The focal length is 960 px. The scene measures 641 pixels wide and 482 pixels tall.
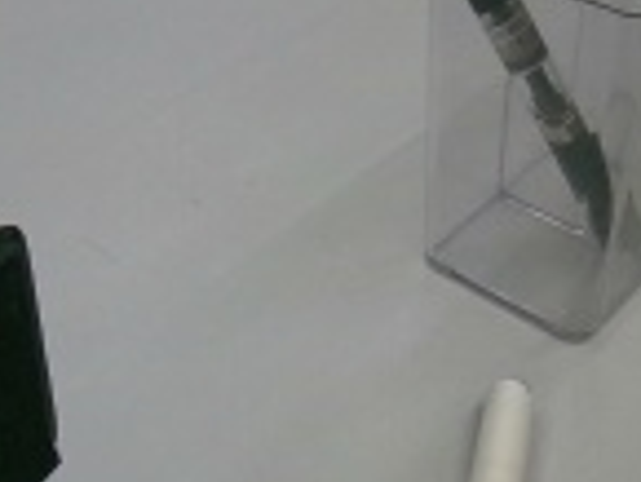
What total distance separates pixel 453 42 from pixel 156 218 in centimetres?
12.5

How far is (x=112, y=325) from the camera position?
0.939ft

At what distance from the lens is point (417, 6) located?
0.422 meters

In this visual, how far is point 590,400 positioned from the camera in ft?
0.828

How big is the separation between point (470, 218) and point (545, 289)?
29 millimetres

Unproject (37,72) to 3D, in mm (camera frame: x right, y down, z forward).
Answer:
(-108, -64, 393)

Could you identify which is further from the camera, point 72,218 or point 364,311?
point 72,218

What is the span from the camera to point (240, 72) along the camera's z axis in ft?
1.270

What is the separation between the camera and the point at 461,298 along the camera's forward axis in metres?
0.286

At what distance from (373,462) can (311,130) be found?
0.490 ft

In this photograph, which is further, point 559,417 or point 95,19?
point 95,19

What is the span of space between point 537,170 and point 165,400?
0.382 ft

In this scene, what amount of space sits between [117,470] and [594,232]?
0.447ft

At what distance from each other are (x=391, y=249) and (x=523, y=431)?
0.087 metres

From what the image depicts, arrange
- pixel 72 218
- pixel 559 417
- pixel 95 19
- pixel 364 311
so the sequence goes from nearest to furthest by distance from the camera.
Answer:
pixel 559 417
pixel 364 311
pixel 72 218
pixel 95 19

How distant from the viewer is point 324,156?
13.49 inches

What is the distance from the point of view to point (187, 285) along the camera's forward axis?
297mm

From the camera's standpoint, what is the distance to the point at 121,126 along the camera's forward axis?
1.191 ft

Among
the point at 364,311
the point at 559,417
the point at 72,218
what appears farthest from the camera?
the point at 72,218

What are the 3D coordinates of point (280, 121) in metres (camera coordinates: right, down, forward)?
(-0.013, -0.043, 0.360)

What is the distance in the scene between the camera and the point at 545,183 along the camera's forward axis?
0.804 ft

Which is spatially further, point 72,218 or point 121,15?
point 121,15

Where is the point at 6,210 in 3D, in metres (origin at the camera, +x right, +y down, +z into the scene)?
(-0.101, -0.009, 0.329)
